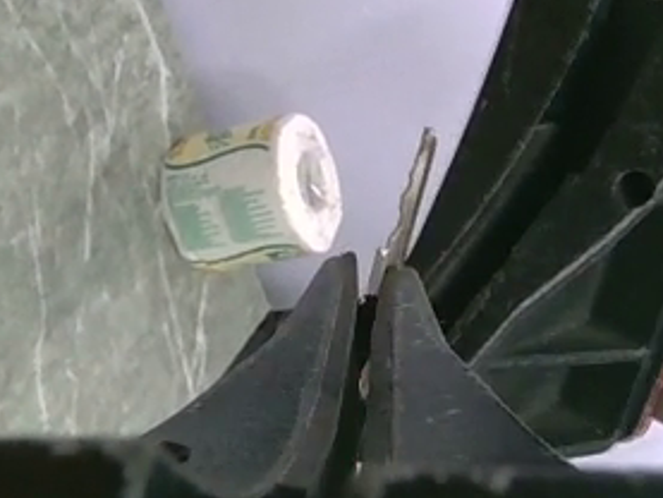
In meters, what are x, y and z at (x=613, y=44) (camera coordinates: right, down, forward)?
(0.064, -0.046, 0.204)

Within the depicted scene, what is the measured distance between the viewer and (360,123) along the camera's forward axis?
0.744m

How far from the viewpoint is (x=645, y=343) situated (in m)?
0.207

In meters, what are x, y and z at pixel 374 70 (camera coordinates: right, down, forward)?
(0.034, -0.139, 0.722)

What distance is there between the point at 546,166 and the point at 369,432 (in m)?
0.130

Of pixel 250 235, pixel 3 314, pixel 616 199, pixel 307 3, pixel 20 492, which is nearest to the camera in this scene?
pixel 20 492

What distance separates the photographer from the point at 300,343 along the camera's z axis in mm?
108

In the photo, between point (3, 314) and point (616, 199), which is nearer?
point (616, 199)

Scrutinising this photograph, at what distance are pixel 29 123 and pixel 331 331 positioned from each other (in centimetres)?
47.1

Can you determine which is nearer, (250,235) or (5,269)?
(5,269)

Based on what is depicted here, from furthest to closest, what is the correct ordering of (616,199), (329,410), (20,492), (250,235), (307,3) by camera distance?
(307,3) > (250,235) > (616,199) > (329,410) > (20,492)

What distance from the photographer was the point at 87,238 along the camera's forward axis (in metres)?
0.578

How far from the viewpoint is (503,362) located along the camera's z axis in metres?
0.188

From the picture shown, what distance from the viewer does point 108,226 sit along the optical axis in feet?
1.968

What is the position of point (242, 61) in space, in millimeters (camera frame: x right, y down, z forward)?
(-69, -150, 745)

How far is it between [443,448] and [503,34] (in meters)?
0.149

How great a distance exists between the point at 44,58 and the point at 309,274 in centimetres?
32.9

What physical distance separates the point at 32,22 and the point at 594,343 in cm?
44.8

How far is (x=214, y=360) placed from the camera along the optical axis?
69.3cm

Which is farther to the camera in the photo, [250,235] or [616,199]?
[250,235]

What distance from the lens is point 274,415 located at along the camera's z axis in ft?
0.289

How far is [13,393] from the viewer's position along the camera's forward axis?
1.657 ft

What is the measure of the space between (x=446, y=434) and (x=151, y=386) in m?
0.553
